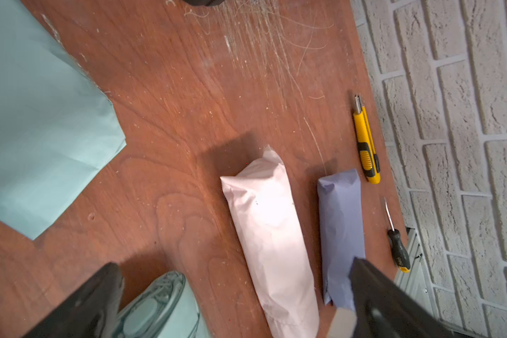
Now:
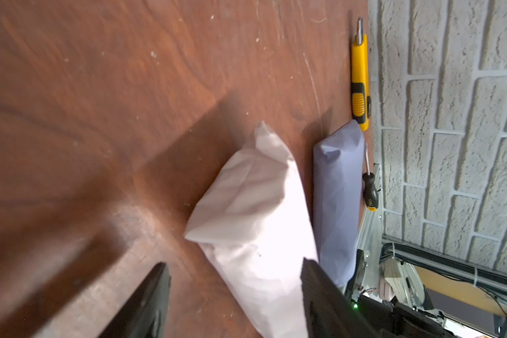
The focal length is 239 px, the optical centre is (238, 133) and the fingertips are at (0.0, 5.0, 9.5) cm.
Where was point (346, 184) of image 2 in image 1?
[342, 212]
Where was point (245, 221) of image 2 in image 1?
[250, 180]
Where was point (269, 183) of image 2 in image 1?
[267, 170]
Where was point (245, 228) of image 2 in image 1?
[249, 182]
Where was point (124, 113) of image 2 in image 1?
[196, 136]
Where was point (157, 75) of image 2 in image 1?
[211, 122]
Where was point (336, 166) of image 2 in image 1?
[332, 197]
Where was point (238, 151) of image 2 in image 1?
[253, 160]
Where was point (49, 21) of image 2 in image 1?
[175, 98]
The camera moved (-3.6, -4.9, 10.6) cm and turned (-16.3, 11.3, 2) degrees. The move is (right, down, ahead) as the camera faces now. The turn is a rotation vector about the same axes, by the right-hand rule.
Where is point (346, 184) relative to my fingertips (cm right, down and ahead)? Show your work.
Same point in image 1: (342, 212)
Lens distortion: small
Corrected for the turn = (342, 212) rotated by (16.3, -11.3, -2) degrees = (287, 136)
Shift in x = 287 - 346 = -59 px
Pixels from centre = 287 - 238 = 49 px
Depth = (focal length · move right - pixels from centre · move ahead) / shift = (239 · (-3.6) - 49 · 10.6) / (-59) = (-860.4 - 519.4) / (-59) = -1379.8 / (-59) = 23.4 cm
Right of the camera ≈ 10.6 cm
Down from the camera ≈ 4.7 cm
Offset = (right, down, depth) - fingertips = (10.6, 4.7, 23.4) - (0.0, 5.0, 9.5) = (10.6, -0.3, 13.9) cm
If I closed now, would that point be between the fingertips? no
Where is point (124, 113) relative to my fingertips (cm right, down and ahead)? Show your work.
Same point in image 1: (196, 136)
Lens distortion: small
Corrected for the turn = (196, 136) rotated by (16.3, -11.3, -2) degrees = (141, 67)
Shift in y = 67 - 113 = -46 px
Pixels from centre = 67 - 133 = -66 px
Depth = (focal length · move down - pixels from centre · move ahead) / shift = (239 · (-4.9) - (-66) · 10.6) / (-46) = (-1171.1 - (-699.6)) / (-46) = -471.5 / (-46) = 10.2 cm
Right of the camera = (x - centre x) · depth / focal length = (124 - 238) · 10.2 / 239 = -4.9 cm
Down from the camera = (y - centre y) · depth / focal length = (113 - 133) · 10.2 / 239 = -0.9 cm
Offset = (right, down, depth) - fingertips = (-4.9, -0.9, 10.2) - (0.0, 5.0, 9.5) = (-4.9, -5.9, 0.7) cm
If I closed now, would that point be between the fingertips? no
